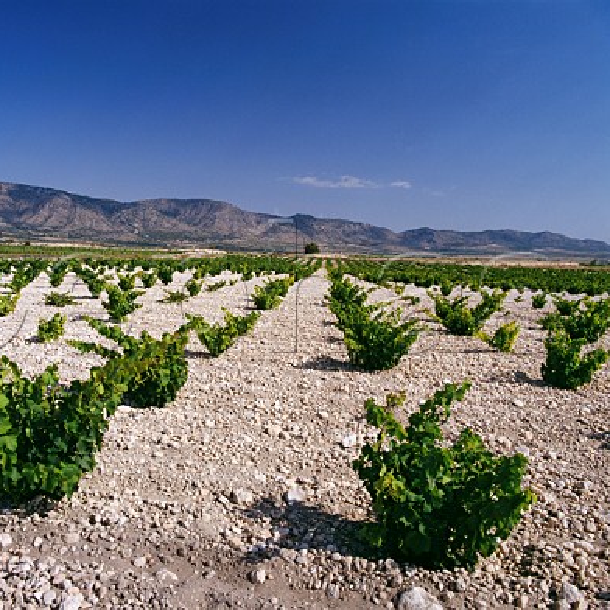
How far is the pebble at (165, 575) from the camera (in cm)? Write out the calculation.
Edges: (155, 574), (178, 578)
True size ≈ 15.3 cm
Size in the image = √((178 − 155)² + (578 − 574)²) = 23 px
Focal length ≈ 520 px
Depth = focal length × true size ÷ size in the image = 520 × 15.3 ÷ 23 = 345.9 cm
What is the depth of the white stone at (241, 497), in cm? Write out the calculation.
Edges: (230, 496), (253, 496)
True size ≈ 19.4 cm
Size in the image = 253 − 230 = 23 px
Depth = focal length × true size ÷ size in the image = 520 × 19.4 ÷ 23 = 438.6 cm
